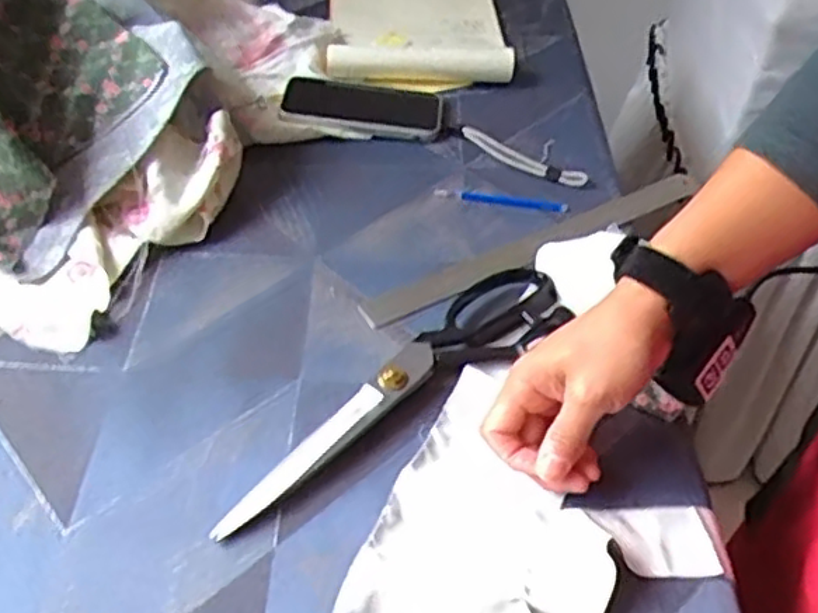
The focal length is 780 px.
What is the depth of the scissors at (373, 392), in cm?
51.5
